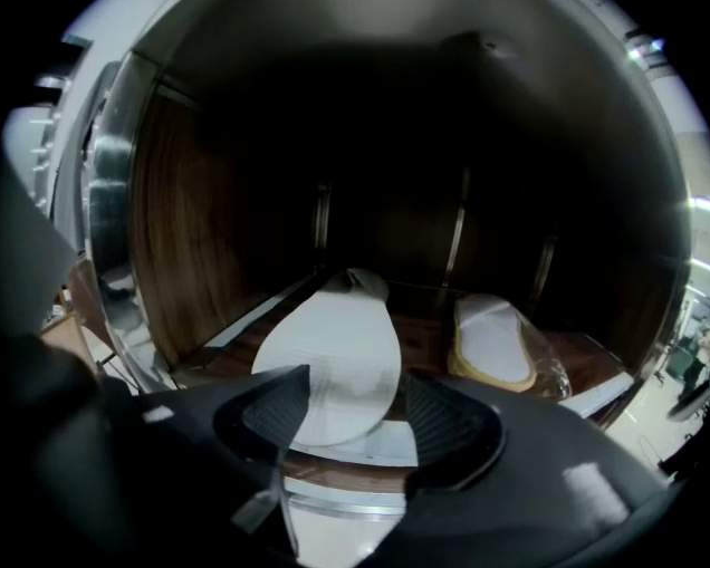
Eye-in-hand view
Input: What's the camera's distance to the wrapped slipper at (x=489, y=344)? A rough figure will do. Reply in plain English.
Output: Looking through the camera, the wrapped slipper at (x=489, y=344) is about 0.14 meters away.
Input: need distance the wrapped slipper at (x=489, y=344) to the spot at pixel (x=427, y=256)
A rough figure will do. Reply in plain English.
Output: The distance from the wrapped slipper at (x=489, y=344) to the spot at pixel (x=427, y=256) is 0.28 meters.
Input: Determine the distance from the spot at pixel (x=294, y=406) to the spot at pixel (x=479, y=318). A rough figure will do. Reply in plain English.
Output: The spot at pixel (x=479, y=318) lies at a distance from the spot at pixel (x=294, y=406) of about 0.22 meters.
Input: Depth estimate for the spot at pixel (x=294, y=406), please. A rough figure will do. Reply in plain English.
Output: Looking through the camera, the spot at pixel (x=294, y=406) is about 0.08 meters away.
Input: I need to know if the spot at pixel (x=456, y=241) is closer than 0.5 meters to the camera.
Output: Yep.
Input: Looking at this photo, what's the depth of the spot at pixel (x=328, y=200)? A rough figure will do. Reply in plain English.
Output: The spot at pixel (x=328, y=200) sits 0.37 meters from the camera.
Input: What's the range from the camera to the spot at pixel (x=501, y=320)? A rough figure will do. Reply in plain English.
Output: The spot at pixel (x=501, y=320) is at a depth of 0.17 meters.
